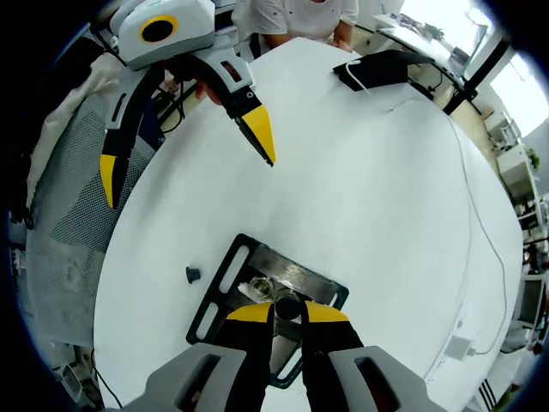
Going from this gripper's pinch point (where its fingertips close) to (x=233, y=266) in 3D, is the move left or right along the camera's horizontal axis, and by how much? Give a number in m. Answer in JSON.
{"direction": "left", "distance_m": 0.057}

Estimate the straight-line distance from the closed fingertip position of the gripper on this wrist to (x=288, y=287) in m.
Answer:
0.016

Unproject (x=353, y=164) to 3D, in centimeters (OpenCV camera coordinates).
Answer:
(9.2, -6.9, 22.0)

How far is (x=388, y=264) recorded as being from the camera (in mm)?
192

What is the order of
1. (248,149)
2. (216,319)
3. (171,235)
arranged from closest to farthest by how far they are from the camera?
(216,319) → (171,235) → (248,149)

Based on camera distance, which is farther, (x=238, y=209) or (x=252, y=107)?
(x=238, y=209)

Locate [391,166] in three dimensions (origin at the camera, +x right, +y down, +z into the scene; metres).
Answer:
(0.156, -0.074, 0.224)

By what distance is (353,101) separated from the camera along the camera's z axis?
0.825 ft

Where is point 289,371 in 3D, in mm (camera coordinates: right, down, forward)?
(6, 178, 154)

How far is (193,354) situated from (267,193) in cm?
17.7

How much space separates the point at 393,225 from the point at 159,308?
316mm

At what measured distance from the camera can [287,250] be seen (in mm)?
191

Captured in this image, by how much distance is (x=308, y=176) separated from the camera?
8.36 inches

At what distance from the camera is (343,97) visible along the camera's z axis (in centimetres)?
25.2

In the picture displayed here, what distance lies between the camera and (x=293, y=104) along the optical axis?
0.789ft

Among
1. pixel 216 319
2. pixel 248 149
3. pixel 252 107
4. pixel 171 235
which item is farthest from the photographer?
pixel 248 149

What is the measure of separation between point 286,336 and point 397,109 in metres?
0.405

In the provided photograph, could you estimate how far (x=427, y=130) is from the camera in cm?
25.5

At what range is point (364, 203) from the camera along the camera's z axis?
0.683 ft

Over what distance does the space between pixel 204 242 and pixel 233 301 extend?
7.3 cm

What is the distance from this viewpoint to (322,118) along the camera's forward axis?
23.6cm

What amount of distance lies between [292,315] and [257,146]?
0.430 feet

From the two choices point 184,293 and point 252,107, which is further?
point 184,293

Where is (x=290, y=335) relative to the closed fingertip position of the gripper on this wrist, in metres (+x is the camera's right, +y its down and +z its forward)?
(0.001, 0.040, 0.007)

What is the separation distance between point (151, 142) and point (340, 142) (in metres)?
0.316

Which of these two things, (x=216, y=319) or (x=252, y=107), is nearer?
(x=252, y=107)

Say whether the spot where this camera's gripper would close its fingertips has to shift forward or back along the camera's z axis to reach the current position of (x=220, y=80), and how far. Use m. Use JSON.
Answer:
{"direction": "back", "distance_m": 0.021}
